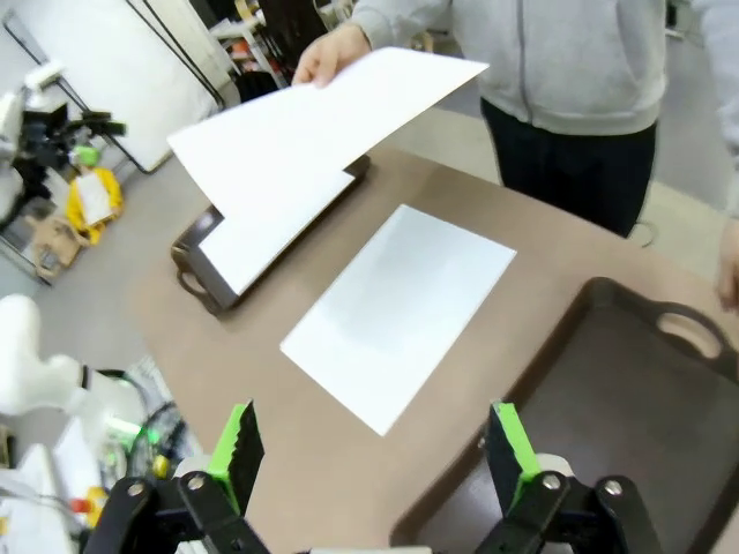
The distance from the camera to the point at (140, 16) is 2655 mm.
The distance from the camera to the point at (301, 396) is 546 mm.
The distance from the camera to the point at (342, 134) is 365 mm.
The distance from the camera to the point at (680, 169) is 1481 mm.
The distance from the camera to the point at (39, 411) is 2345 mm.
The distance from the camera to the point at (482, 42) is 539 mm.
